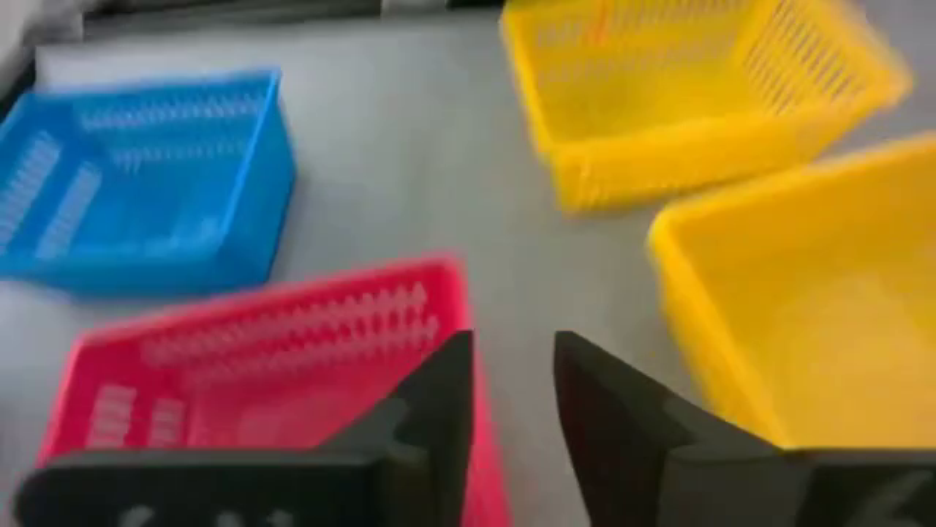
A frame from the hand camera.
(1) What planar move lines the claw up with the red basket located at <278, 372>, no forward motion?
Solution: Left: 0.102m, down: 0.067m
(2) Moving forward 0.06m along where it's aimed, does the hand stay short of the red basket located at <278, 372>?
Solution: Yes
